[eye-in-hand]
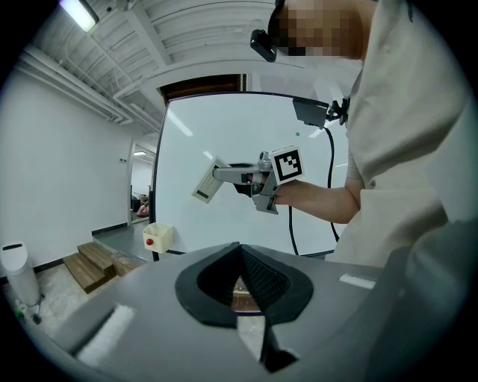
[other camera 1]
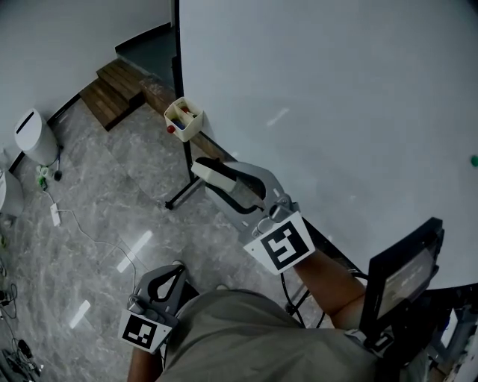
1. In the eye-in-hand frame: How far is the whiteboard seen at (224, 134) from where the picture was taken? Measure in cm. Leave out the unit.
51.9
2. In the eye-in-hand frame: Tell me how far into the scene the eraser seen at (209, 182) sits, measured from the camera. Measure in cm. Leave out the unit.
25.0
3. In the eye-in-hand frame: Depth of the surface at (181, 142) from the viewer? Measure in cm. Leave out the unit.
52.2
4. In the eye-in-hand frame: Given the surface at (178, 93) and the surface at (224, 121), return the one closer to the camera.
surface at (224, 121)
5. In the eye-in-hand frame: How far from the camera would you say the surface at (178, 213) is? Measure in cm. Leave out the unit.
51.1
